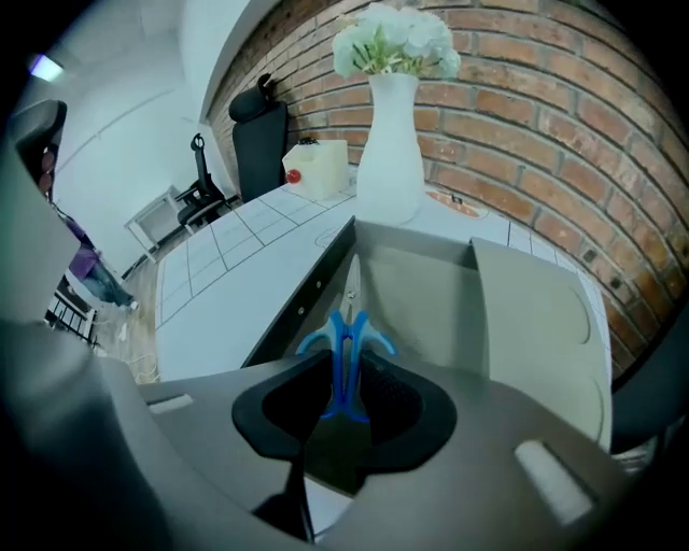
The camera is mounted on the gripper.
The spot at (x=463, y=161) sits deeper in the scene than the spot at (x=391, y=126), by 4.1 in.
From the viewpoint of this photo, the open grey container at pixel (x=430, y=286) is 6.6 in away.
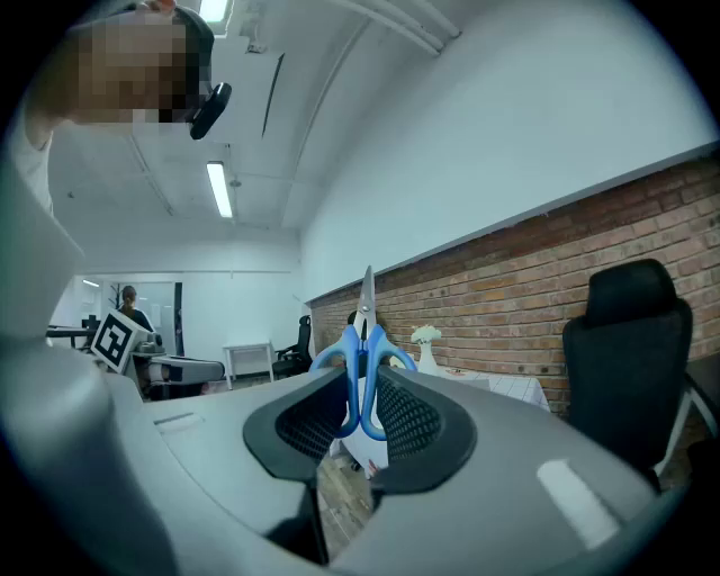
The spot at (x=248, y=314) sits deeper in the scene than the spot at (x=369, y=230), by 62.8 in.
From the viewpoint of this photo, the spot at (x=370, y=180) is 50.5 in away.
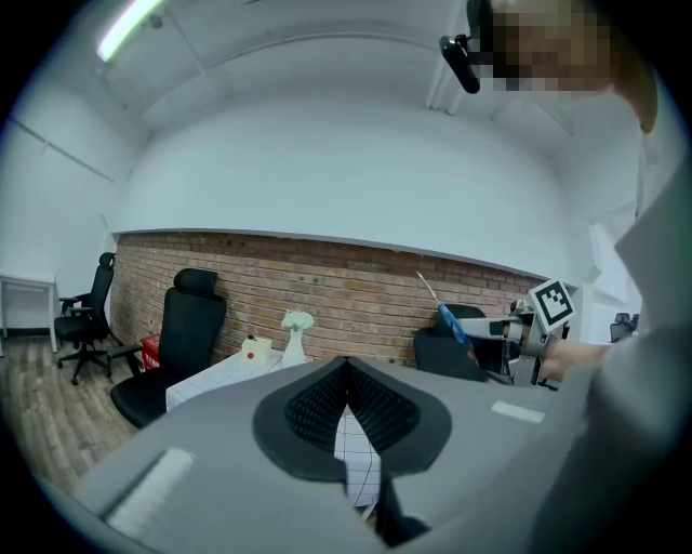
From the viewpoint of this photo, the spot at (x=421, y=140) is 34.7 in away.
